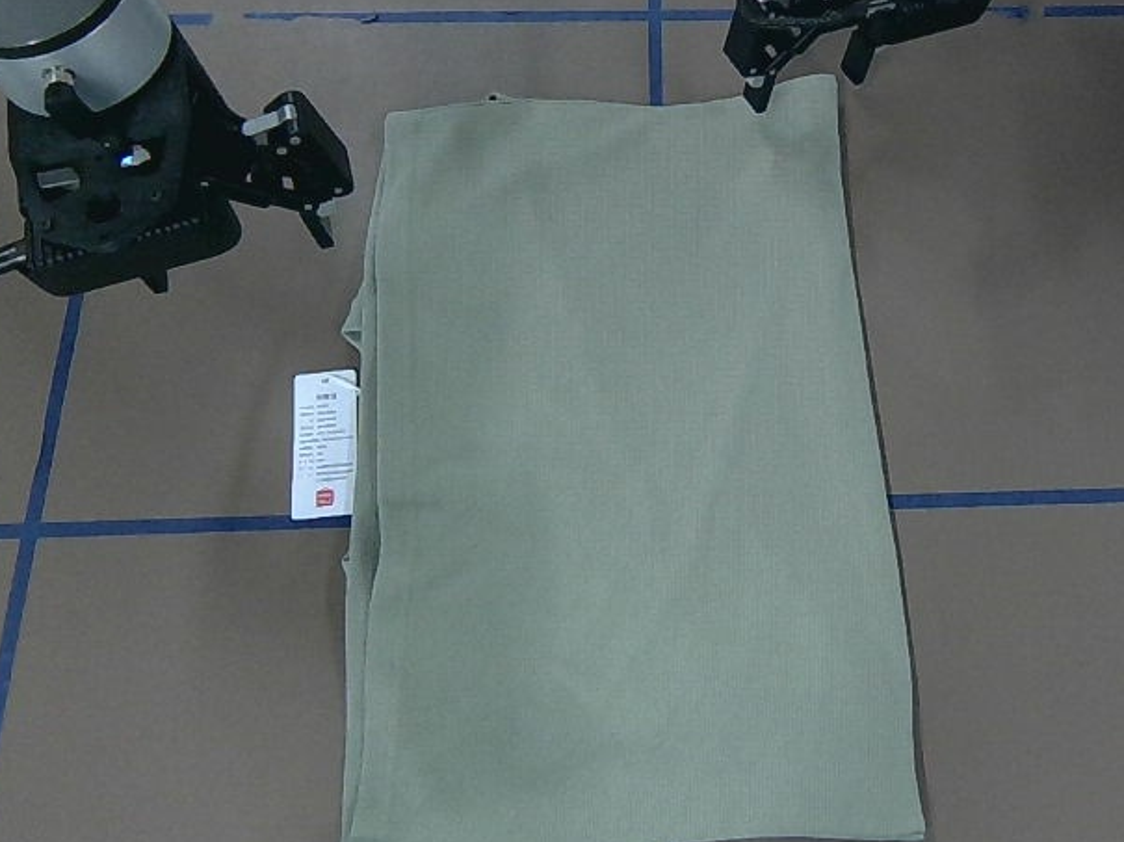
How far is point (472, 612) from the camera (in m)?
0.796
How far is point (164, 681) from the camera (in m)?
0.778
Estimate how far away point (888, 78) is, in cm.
97.7
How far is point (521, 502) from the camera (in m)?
0.823
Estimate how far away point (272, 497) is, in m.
0.822
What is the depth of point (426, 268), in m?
0.889
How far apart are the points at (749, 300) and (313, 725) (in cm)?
38.6
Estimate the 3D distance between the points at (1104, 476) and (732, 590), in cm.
26.0
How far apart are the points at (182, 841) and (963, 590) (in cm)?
48.8
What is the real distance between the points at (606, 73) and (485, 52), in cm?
9.4
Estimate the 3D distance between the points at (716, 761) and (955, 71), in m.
0.542
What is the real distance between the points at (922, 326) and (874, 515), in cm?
15.0
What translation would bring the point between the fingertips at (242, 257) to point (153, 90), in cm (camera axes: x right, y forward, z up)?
2.7, -16.5, 6.1
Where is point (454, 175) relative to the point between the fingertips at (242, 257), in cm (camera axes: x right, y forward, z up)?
7.1, 20.3, 7.2
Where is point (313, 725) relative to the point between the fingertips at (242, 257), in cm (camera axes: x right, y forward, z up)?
2.0, 5.7, -27.8
